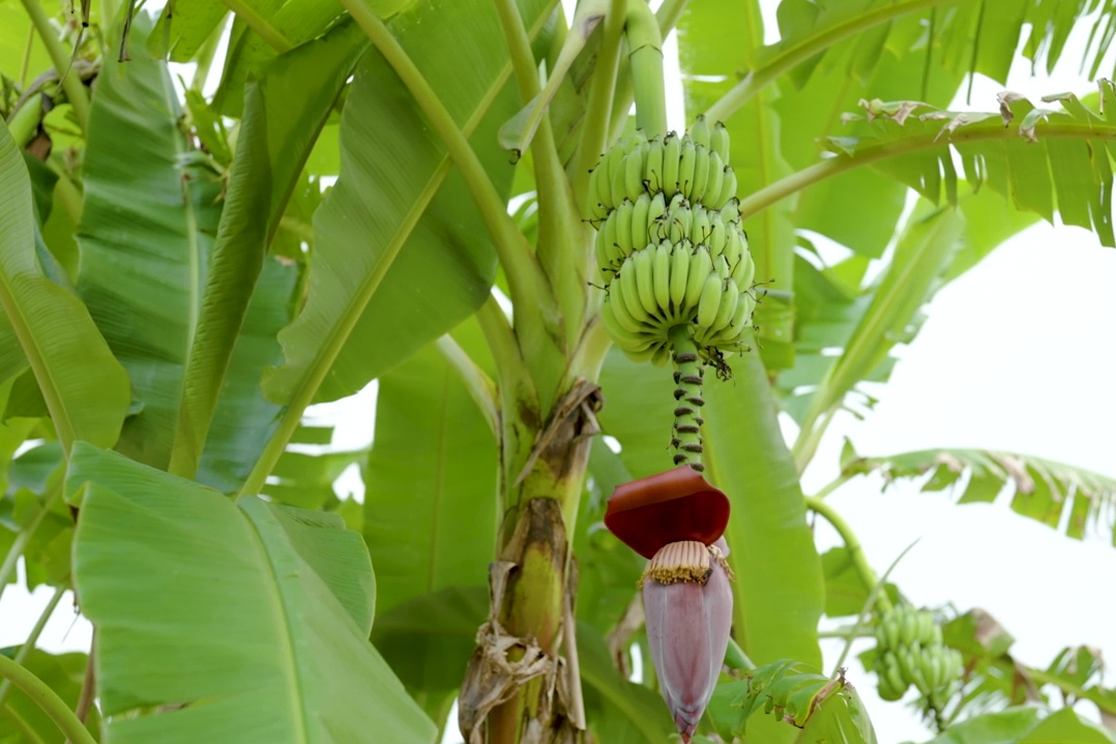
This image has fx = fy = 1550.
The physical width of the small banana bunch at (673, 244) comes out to 0.20 meters.
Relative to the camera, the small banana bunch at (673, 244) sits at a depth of 1.97 meters.
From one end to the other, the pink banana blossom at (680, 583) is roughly 0.33 meters.
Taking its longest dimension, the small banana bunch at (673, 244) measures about 0.30 meters.
